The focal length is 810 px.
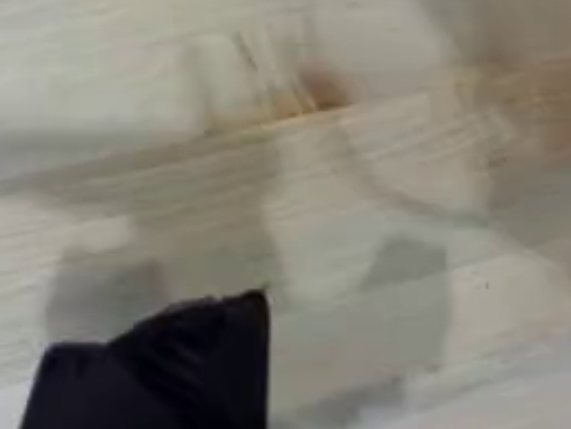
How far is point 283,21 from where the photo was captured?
1.295ft

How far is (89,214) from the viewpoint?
1.223 feet

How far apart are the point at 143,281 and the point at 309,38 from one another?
14.2 centimetres

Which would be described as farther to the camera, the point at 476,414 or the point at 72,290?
the point at 476,414

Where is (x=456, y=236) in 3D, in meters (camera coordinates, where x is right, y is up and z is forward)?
(0.087, -0.012, 0.415)

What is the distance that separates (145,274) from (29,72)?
106 mm

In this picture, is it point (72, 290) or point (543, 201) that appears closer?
point (72, 290)

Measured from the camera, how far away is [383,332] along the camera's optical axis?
40.6cm

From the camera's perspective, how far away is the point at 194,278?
1.260 feet

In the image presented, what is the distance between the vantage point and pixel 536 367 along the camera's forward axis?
42.5cm

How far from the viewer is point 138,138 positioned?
1.241 ft

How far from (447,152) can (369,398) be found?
0.131 m

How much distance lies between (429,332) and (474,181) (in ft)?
0.264

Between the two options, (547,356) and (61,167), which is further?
(547,356)

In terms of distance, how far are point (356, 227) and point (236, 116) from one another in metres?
0.080

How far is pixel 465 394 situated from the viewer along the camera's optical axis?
1.365ft

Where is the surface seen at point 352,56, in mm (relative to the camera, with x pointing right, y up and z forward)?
(33, 77, 403)

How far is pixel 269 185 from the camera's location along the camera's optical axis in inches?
15.46

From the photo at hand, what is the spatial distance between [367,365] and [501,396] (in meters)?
0.076

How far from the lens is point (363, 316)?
1.323 ft

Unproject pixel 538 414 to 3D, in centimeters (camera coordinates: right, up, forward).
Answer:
(13.4, -10.6, 42.6)
